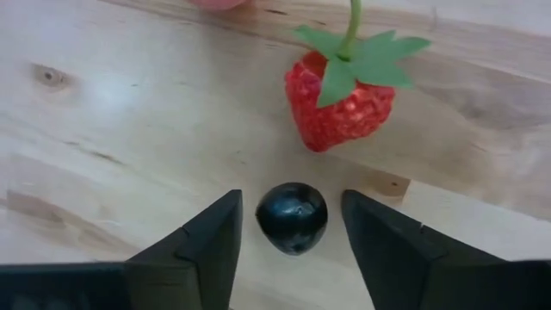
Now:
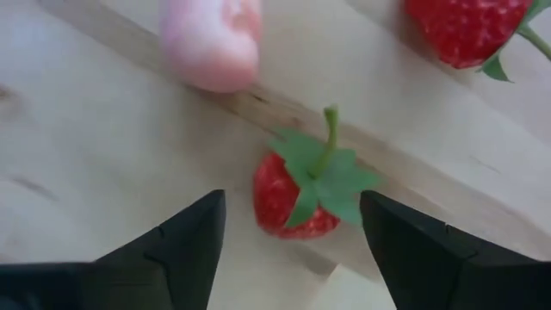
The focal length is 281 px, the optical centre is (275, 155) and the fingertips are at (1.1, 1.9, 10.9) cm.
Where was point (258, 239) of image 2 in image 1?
[311, 166]
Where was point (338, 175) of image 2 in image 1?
[376, 52]
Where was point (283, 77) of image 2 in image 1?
out of view
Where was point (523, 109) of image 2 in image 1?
out of view
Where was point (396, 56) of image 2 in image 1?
out of view
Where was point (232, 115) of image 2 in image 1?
[254, 38]
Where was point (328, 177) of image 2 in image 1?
[364, 57]
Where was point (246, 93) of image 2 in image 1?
[262, 10]
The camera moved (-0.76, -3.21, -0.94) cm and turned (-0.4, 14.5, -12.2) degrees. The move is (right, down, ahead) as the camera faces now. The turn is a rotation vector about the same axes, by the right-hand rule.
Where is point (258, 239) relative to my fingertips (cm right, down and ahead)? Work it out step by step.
Same point in image 1: (311, 166)
Lens distortion: small
Without the rotation = (311, 166) rotated by (0.4, -14.5, 12.2) degrees = (237, 164)
Disparity in y = 164 - 239 = -75 px
Pixels from centre = 164 - 155 = 9 px
Depth = (focal length * move down - pixels from centre * move ahead) / disparity = (281 * (-3.21) - 9 * (-0.94)) / (-75) = (-902.01 - (-8.46)) / (-75) = -893.55 / (-75) = 11.9 cm
Right of the camera = (x - centre x) * depth / focal length = (258 - 275) * 11.9 / 281 = -0.7 cm
Down from the camera = (y - centre y) * depth / focal length = (239 - 155) * 11.9 / 281 = 3.6 cm
From the fingertips = (right, down, depth) - fingertips = (-0.7, 3.6, 11.9) - (1.1, 1.9, 10.9) = (-1.8, 1.7, 1.0) cm
Is that point where the fingertips would close? no
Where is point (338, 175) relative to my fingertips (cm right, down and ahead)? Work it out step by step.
Same point in image 1: (376, 52)
Lens distortion: small
Without the rotation = (376, 52) rotated by (0.4, -14.5, 12.2) degrees = (320, 71)
Disparity in y = 71 - 175 = -104 px
Pixels from centre = 71 - 155 = -84 px
Depth = (focal length * move down - pixels from centre * move ahead) / disparity = (281 * (-3.21) - (-84) * (-0.94)) / (-104) = (-902.01 - 78.96) / (-104) = -980.97 / (-104) = 9.4 cm
Right of the camera = (x - centre x) * depth / focal length = (338 - 275) * 9.4 / 281 = 2.1 cm
Down from the camera = (y - centre y) * depth / focal length = (175 - 155) * 9.4 / 281 = 0.7 cm
From the fingertips = (right, down, depth) - fingertips = (2.1, 0.7, 9.4) - (1.1, 1.9, 10.9) = (1.0, -1.2, -1.5) cm
Is that point where the fingertips would close? maybe
